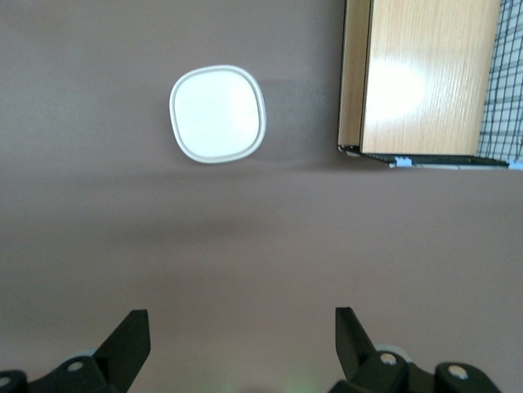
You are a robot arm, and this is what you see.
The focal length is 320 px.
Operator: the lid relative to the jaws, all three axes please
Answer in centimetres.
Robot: The move is 5.9 centimeters to the left, 14.2 centimeters up and 30.2 centimeters forward.
